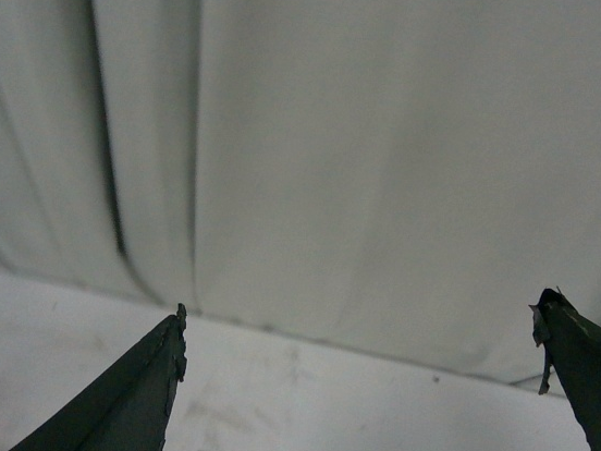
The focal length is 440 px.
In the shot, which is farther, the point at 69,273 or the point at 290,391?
the point at 69,273

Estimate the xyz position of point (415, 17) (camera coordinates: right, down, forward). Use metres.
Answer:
(0.060, -0.109, 0.224)

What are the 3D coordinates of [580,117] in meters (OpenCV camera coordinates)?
(0.155, -0.060, 0.234)

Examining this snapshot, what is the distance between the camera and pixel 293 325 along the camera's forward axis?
436 mm

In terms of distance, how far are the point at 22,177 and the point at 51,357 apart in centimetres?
17.5

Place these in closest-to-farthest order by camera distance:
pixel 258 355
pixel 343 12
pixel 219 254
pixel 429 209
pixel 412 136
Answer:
pixel 343 12 < pixel 412 136 < pixel 429 209 < pixel 219 254 < pixel 258 355

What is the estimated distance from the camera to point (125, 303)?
0.476 metres

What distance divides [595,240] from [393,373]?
0.766ft

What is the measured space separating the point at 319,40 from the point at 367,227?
135 mm

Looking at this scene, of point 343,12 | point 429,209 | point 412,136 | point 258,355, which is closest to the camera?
point 343,12

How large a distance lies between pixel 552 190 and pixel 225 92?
212 millimetres

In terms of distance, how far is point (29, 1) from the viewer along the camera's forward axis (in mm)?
249

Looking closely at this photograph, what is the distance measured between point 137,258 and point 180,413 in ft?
0.471

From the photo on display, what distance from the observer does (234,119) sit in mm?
279

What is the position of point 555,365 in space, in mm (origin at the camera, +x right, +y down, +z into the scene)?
(56, 31, 94)

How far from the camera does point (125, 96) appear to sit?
0.926 ft

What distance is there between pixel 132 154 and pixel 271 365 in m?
0.244

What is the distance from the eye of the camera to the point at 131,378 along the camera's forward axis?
7.8 cm

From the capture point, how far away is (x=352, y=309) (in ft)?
1.290

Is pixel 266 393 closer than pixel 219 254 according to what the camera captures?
No

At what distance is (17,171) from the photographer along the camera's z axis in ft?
1.186

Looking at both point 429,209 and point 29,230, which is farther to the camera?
point 29,230

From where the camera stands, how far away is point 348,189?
0.983 feet
